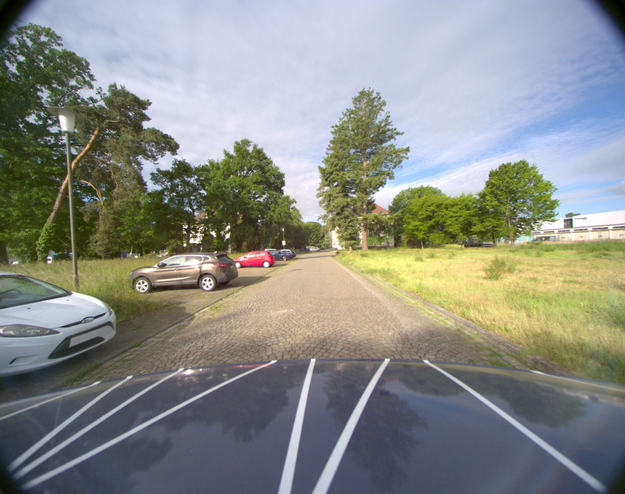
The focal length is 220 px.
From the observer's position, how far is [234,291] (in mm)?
9440

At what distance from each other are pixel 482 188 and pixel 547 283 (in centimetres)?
2743

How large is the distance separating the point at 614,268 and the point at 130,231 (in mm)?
65993

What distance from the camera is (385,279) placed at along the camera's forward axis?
31.6ft

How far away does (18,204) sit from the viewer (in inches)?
856

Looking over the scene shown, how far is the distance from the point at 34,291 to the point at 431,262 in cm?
1944

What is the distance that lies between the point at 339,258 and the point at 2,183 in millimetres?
34313

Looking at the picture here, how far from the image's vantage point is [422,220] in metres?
46.3

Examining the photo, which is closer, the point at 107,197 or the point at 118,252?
the point at 107,197

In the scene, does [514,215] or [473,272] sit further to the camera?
[514,215]

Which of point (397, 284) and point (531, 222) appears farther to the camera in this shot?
point (531, 222)

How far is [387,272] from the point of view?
34.4ft

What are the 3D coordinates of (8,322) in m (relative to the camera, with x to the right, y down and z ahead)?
(-4.25, 1.01, 3.06)

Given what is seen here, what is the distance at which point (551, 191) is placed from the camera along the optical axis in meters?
25.4

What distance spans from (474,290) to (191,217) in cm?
3654

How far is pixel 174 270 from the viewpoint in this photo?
8.79 meters

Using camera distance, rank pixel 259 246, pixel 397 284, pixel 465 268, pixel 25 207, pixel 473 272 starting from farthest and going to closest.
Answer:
pixel 259 246 → pixel 25 207 → pixel 465 268 → pixel 473 272 → pixel 397 284

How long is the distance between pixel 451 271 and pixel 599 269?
16.7 feet

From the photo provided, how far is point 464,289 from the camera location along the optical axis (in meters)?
7.23

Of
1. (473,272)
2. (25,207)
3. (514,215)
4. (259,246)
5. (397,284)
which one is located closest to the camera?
(397,284)

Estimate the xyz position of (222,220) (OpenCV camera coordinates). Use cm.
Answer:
(-1701, -532, 4090)

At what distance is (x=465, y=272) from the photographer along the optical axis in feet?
35.9

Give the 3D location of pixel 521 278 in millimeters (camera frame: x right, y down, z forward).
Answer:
(8210, 1158, 8675)
